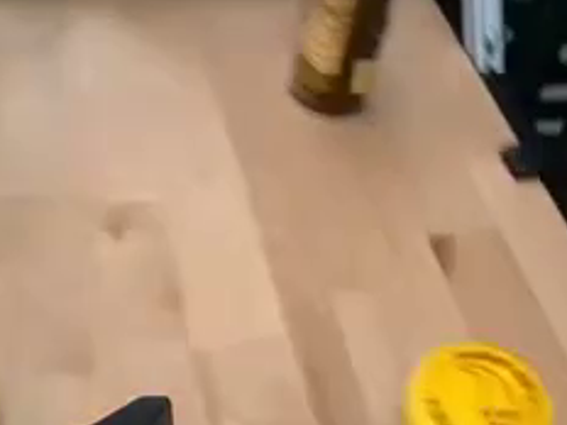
Question: Is the spot at pixel (499,308) or the spot at pixel (169,13) the nearer one?
Answer: The spot at pixel (499,308)

Question: What's farther from the viewpoint: the spot at pixel (563,96) or the spot at pixel (15,45)?
Answer: The spot at pixel (563,96)

Question: What's the camera's distance to the spot at pixel (255,235)?
Answer: 42.5 cm

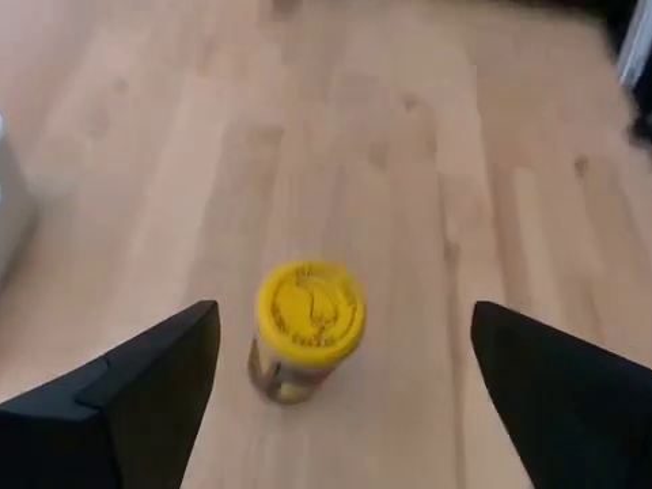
Question: Is the spot at pixel (323,122) or the spot at pixel (48,135) the nearer one?
Answer: The spot at pixel (48,135)

Question: What's farther from the viewpoint: the spot at pixel (242,135) or the spot at pixel (424,402)?
Answer: The spot at pixel (242,135)

Question: What's the camera's distance to the spot at pixel (482,311)?
Answer: 10.6 cm

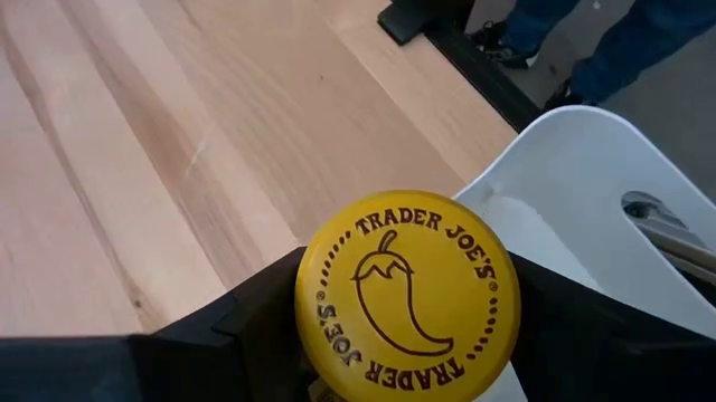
Question: Is the spot at pixel (62,303) or the spot at pixel (699,53) the nearer one?
Answer: The spot at pixel (62,303)

Question: What's farther from the viewpoint: the spot at pixel (539,149) or the spot at pixel (548,252)?
Answer: The spot at pixel (548,252)

Question: What's the camera's distance to the spot at pixel (243,126)?
Answer: 22.2 cm

